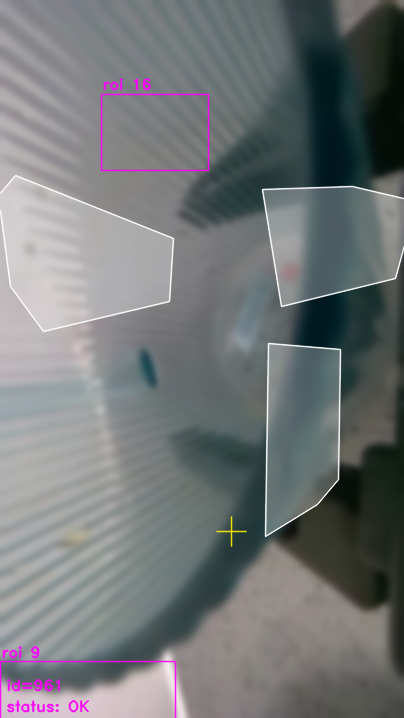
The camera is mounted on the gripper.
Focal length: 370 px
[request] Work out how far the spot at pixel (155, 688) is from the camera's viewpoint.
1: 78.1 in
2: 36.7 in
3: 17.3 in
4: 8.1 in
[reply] 4: 8.1 in
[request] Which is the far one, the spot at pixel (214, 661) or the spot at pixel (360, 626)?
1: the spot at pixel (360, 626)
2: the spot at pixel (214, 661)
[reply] 2: the spot at pixel (214, 661)
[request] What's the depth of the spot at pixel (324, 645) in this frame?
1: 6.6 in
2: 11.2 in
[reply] 1: 6.6 in
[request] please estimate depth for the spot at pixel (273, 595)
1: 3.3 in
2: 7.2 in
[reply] 2: 7.2 in
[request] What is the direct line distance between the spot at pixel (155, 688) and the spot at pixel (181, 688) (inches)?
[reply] 0.6 in
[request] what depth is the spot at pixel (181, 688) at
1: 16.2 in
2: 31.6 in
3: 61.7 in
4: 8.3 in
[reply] 4: 8.3 in
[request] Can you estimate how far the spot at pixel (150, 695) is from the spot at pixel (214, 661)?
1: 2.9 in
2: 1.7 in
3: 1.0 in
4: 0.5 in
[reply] 2: 1.7 in
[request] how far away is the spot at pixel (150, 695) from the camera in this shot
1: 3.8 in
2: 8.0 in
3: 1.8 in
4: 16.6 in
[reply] 2: 8.0 in
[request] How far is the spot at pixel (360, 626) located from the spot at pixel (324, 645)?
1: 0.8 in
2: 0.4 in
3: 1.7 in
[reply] 1: 0.8 in
